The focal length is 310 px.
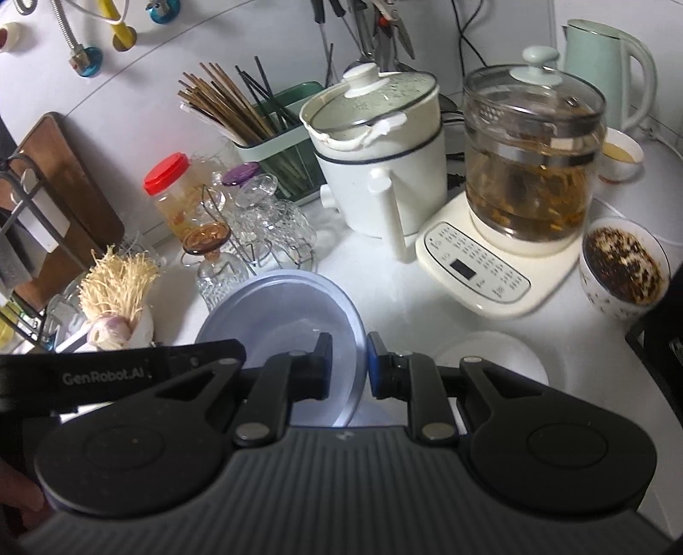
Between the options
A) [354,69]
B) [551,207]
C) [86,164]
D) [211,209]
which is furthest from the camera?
[86,164]

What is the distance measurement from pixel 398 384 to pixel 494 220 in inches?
10.60

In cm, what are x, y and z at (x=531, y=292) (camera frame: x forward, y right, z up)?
(28.4, 19.1, -3.1)

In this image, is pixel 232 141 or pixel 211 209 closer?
pixel 211 209

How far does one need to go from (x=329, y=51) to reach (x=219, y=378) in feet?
1.647

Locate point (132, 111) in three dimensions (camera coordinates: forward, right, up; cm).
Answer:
(41.0, -37.1, 26.1)

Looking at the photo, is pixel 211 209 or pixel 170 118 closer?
pixel 211 209

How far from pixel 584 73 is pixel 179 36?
27.26 inches

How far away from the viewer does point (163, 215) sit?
0.479 m

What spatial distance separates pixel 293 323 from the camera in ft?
0.631

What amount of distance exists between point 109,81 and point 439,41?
622 mm

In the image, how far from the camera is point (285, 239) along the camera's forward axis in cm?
38.8

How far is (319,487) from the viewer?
1.63 inches

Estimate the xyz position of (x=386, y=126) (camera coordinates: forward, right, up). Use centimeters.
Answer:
(28.9, 4.0, 13.3)

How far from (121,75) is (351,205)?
1.497ft

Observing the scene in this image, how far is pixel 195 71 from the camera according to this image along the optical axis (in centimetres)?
41.3

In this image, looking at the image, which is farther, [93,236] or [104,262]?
[93,236]

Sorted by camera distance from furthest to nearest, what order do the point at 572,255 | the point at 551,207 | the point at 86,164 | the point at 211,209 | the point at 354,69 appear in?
the point at 86,164 > the point at 211,209 > the point at 354,69 > the point at 572,255 > the point at 551,207

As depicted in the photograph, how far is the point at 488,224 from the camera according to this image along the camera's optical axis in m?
0.320

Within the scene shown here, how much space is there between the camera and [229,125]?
40.8cm

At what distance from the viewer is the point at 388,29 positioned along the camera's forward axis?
378mm

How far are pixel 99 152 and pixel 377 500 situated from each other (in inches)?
25.36

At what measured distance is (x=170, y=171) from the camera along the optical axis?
1.433 ft
